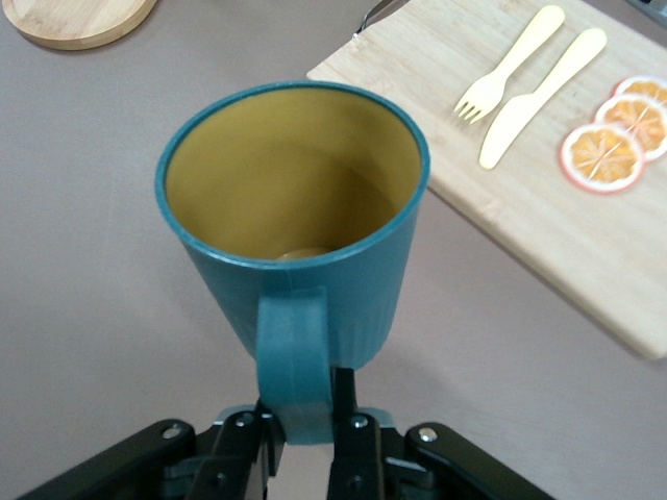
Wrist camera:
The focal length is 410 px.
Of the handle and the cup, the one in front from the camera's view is the handle.
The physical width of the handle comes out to 18 millimeters.
